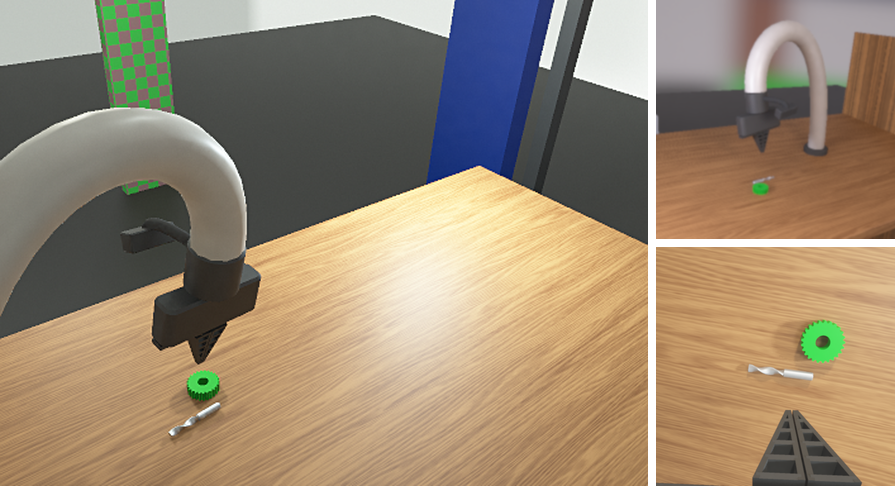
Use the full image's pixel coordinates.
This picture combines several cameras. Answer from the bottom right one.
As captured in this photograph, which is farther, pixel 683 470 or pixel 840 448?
pixel 683 470

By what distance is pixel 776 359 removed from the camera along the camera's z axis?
23.4cm

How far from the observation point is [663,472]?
0.302 meters

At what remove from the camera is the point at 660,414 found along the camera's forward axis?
0.271 meters

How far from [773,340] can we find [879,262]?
12.5 centimetres

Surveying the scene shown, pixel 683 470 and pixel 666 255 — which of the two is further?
pixel 683 470

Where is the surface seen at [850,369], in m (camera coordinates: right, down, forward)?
(0.082, 0.003, 0.230)

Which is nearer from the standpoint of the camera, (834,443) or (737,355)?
(737,355)

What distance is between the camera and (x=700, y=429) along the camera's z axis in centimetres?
27.2

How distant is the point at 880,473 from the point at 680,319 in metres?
0.311

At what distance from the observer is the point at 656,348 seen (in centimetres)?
24.3

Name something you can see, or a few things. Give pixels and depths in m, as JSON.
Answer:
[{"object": "gear", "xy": [827, 348], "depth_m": 0.211}]

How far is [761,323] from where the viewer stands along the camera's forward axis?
0.734ft

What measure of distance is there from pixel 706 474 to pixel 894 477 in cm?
25.3

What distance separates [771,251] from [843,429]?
21.6 centimetres

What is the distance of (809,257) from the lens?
0.201 meters

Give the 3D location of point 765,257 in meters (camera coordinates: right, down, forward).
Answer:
(-0.010, -0.109, 0.204)

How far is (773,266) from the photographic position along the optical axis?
0.676 ft
